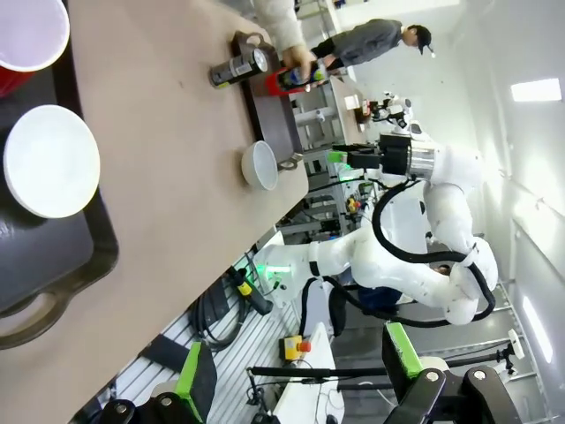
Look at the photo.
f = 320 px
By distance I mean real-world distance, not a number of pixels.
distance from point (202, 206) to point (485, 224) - 4.83 metres
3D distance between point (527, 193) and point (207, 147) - 3.76 metres
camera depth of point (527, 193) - 2.91 metres
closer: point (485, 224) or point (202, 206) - Point (202, 206)
